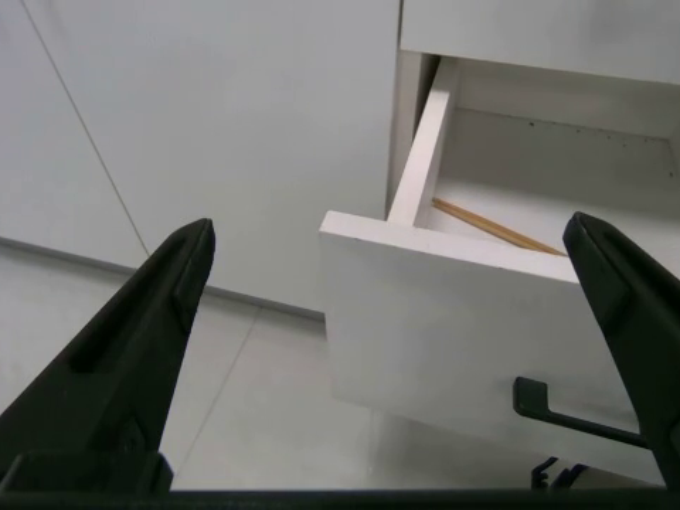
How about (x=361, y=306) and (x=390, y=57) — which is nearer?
(x=361, y=306)

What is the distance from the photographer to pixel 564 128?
596 mm

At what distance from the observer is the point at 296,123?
48.2 cm

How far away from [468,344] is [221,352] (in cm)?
61.6

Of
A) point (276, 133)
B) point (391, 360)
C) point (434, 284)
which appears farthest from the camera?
point (276, 133)

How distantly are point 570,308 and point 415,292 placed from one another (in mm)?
78

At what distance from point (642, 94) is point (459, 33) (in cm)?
31.9

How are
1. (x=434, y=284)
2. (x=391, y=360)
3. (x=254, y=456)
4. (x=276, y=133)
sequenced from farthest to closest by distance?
(x=254, y=456) > (x=276, y=133) > (x=391, y=360) > (x=434, y=284)

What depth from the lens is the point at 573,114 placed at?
588 mm

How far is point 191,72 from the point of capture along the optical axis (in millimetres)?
475

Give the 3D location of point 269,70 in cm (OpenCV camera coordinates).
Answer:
(-6.7, -17.6, 44.7)

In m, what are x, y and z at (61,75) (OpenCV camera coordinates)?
(-0.311, -0.200, 0.531)

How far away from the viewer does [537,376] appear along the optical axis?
0.281m

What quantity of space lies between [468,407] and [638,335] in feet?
0.871

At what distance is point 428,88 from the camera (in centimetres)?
46.9

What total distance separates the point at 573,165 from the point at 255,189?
386 mm

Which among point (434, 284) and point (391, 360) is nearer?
point (434, 284)

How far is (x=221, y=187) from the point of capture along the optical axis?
22.96 inches

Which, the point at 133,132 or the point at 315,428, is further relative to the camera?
the point at 315,428

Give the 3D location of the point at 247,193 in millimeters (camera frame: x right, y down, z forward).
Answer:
(-115, -75, 578)

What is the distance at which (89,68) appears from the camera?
0.510 metres

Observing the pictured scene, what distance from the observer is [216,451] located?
714 mm

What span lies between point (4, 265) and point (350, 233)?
98.5 cm
